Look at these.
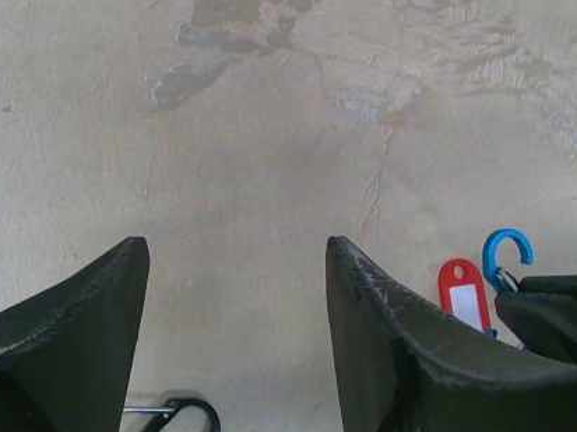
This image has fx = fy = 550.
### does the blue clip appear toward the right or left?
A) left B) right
B

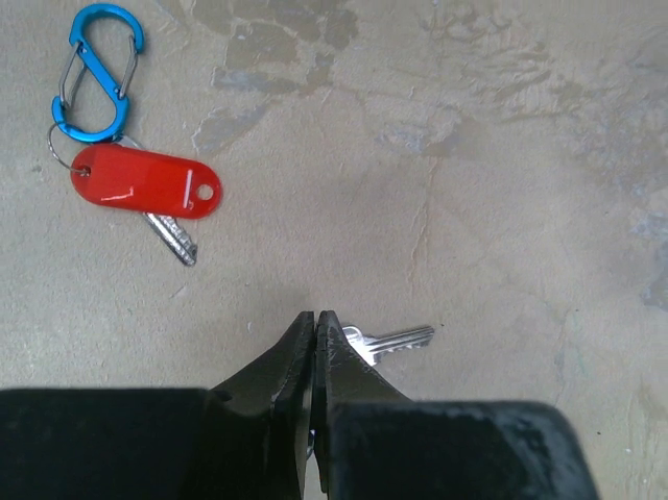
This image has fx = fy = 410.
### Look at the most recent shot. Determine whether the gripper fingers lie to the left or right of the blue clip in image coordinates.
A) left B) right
B

